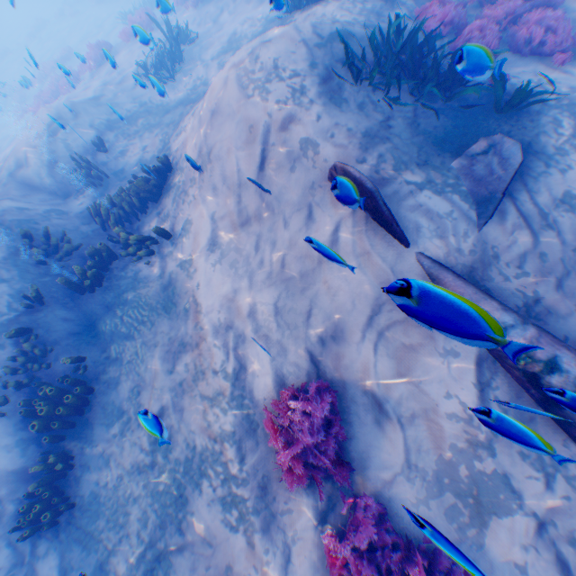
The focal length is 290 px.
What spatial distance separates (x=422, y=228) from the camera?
4926mm

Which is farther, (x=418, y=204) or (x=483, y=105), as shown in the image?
(x=483, y=105)

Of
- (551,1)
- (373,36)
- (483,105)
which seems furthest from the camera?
(551,1)

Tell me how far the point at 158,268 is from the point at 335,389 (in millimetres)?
5003

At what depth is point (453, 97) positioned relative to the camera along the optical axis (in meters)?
5.70

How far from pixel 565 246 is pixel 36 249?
35.2ft

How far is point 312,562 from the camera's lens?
427 cm

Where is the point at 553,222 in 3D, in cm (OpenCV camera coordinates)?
(450, -111, 489)

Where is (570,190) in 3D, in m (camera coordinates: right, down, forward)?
(4.95, -1.71, 5.05)

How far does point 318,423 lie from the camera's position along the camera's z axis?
434cm

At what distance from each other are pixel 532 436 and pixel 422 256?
3251 mm

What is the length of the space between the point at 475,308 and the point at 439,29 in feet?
29.7

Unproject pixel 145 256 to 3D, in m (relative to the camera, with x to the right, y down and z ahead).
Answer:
(-3.63, -0.79, 7.33)

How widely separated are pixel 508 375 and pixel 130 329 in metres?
7.27

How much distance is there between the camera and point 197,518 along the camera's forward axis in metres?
4.91

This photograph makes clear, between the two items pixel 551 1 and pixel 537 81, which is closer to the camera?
pixel 537 81

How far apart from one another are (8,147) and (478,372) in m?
24.7

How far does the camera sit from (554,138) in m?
5.45

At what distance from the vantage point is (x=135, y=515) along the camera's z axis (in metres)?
5.23

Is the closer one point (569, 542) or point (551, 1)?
point (569, 542)

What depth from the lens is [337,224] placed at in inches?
206

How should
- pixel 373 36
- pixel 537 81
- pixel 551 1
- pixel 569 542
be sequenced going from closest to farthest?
pixel 569 542, pixel 373 36, pixel 537 81, pixel 551 1

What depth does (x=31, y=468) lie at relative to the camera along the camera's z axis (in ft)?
17.9
